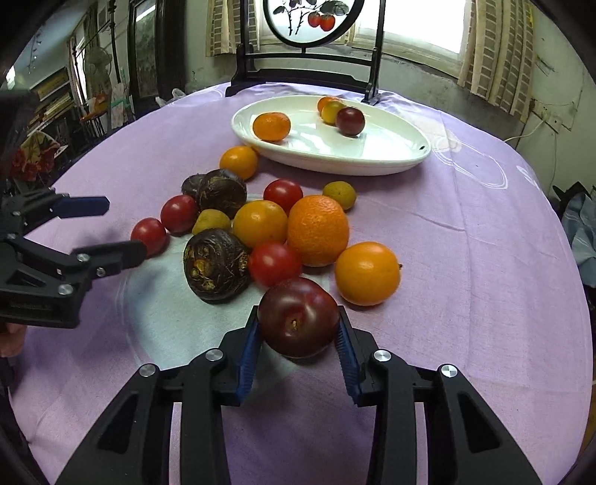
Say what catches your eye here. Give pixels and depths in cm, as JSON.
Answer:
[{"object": "dark red plum", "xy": [298, 317], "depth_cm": 9.4}]

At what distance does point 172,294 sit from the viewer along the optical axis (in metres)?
0.137

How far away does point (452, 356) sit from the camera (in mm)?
112

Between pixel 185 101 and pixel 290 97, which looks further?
pixel 185 101

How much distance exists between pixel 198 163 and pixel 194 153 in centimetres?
3.4

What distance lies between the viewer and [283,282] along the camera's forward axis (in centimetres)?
10.5

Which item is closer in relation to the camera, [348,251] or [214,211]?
[348,251]

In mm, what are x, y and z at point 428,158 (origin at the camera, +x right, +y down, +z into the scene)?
(181, -134, 265)

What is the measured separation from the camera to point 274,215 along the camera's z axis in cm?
14.0

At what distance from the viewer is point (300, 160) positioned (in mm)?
186

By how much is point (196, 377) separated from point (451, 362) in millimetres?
141

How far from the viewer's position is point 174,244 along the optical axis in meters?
0.164

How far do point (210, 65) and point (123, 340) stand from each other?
1651 mm

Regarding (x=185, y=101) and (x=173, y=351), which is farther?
(x=185, y=101)

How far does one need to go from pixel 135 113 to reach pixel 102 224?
77.00 inches

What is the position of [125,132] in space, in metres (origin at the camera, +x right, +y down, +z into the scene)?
(-0.368, -0.257, 0.329)

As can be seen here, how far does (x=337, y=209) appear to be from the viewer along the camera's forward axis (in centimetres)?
13.6

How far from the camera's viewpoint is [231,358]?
0.249 feet
